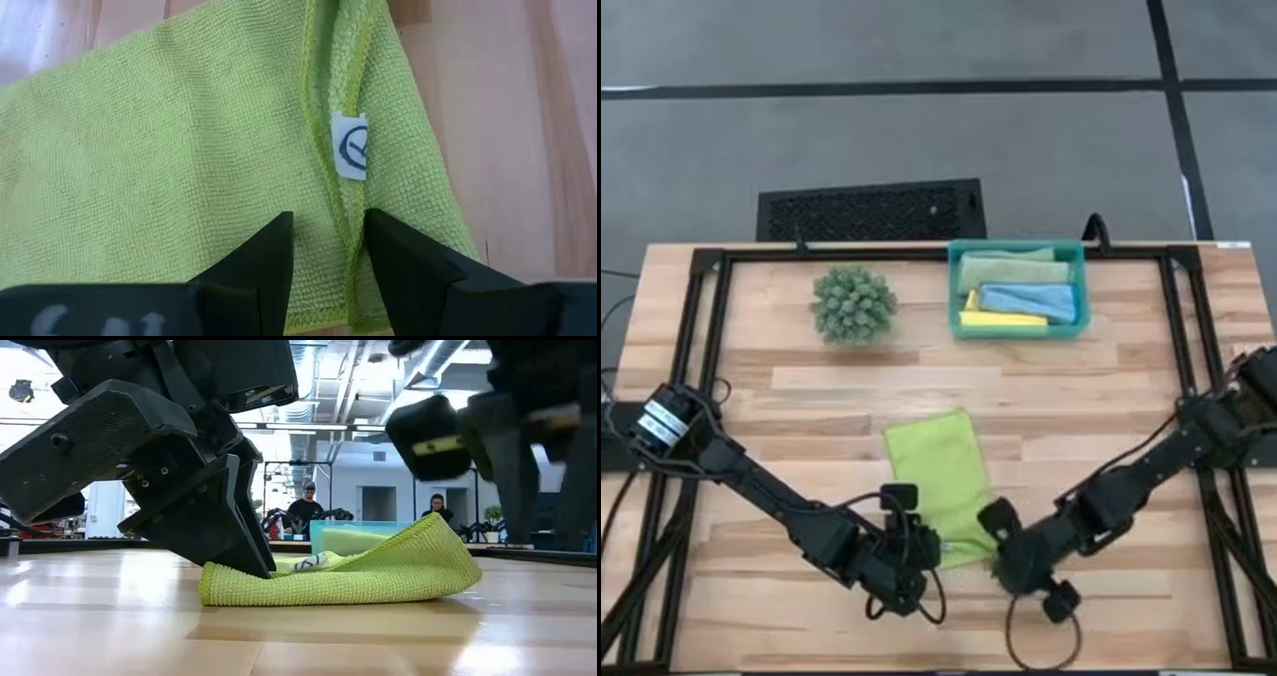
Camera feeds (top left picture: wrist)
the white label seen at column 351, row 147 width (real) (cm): 1.1
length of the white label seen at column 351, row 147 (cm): 2.1
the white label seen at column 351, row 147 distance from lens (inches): 4.0
